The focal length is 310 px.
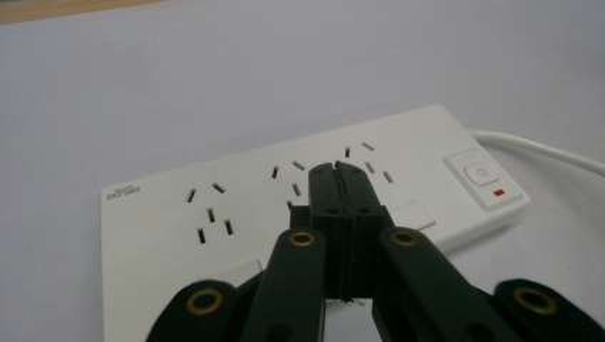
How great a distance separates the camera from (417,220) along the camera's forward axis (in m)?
0.155

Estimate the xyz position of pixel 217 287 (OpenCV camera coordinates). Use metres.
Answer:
(-0.017, 0.023, 0.061)

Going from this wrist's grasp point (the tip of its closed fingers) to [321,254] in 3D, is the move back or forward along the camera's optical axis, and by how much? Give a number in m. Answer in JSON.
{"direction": "back", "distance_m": 0.046}

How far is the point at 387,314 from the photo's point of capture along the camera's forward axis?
0.072 metres

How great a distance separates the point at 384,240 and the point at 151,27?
313mm

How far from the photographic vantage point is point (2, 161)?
188mm

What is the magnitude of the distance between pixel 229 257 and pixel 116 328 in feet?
0.159

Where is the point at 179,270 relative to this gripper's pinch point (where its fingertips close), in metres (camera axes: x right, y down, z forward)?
(-0.062, 0.035, 0.018)

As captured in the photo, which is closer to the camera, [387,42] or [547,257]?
[547,257]

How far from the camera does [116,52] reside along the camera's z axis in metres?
0.265

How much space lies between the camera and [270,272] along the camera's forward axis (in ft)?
0.203

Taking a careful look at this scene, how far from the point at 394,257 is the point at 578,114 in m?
0.288

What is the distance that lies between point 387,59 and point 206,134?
0.588ft

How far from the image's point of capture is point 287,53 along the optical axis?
279 mm

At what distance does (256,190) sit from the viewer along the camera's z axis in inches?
6.27

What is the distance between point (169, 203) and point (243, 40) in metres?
0.195

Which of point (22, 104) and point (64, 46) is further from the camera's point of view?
point (64, 46)

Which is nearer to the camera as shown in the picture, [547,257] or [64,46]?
[547,257]

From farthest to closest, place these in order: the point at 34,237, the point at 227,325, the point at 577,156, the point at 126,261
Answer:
1. the point at 577,156
2. the point at 34,237
3. the point at 126,261
4. the point at 227,325

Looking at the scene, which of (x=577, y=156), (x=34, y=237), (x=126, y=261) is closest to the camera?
(x=126, y=261)

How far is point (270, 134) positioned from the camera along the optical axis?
0.713 ft

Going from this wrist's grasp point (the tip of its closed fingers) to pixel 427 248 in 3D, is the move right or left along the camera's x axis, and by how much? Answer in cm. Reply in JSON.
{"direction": "right", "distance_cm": 1.8}

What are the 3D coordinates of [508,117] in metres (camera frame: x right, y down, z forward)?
(0.165, -0.043, 0.247)

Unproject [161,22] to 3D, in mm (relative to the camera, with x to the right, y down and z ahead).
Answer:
(-137, -145, 299)

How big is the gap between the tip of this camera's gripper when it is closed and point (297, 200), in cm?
4.6

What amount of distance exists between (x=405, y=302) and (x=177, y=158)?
17.5 cm

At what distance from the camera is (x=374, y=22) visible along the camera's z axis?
32.6 cm
